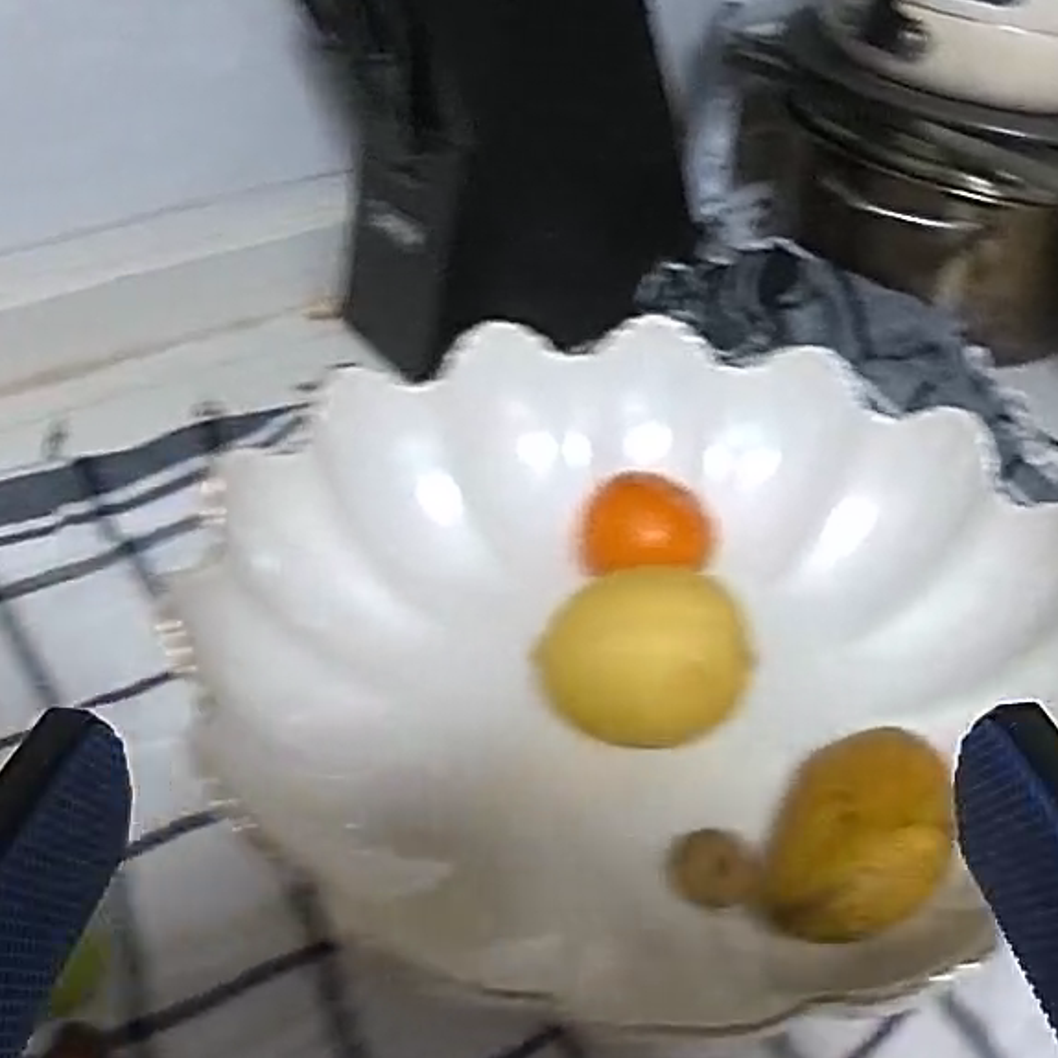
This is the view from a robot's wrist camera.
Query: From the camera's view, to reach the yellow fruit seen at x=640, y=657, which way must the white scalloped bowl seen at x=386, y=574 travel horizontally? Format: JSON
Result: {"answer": "right"}
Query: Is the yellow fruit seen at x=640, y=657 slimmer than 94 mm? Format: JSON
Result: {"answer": true}
